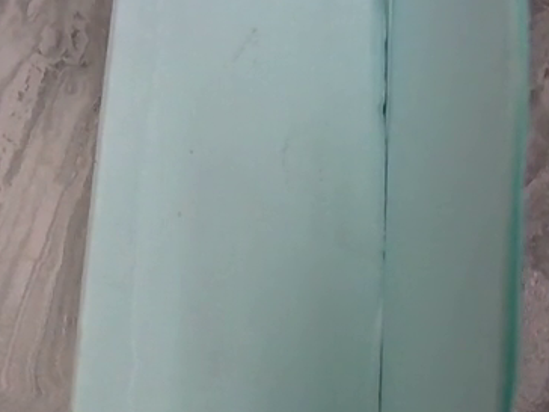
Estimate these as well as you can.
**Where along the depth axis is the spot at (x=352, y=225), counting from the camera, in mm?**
Roughly 70mm

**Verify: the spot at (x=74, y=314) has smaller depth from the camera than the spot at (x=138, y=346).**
Nope

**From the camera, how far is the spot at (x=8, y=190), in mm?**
Roughly 166mm

